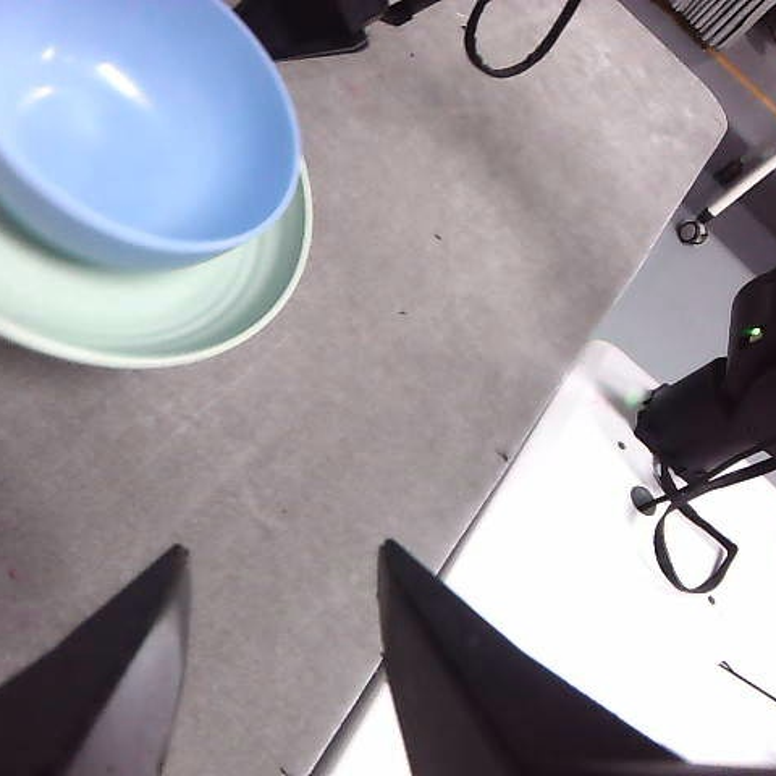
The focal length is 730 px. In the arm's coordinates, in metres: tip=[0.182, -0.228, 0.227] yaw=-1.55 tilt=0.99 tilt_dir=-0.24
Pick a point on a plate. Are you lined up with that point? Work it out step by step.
Plate: at (83, 309)
Spot straight below the gripper: (102, 742)
Error right in the picture ≈ -0.037 m
Error up in the picture ≈ 0.180 m
Picture right, in the arm's axes = (cos(yaw), sin(yaw)) = (cos(-1.55), sin(-1.55)) = (0.021, -1.000)
Picture up, in the arm's axes = (-sin(yaw), cos(yaw)) = (1.000, 0.021)
Move = error right · picture right + error up · picture up = -0.037 · (0.021, -1.000) + 0.180 · (1.000, 0.021) = (0.179, 0.041) m
New position = tip + move = (0.182, -0.228) + (0.179, 0.041) = (0.361, -0.187) m
Distance to move = √(0.179² + 0.041²) = 0.184 m
Lined up (within 0.02 m)? 0.184 ≥ 0.02, so no
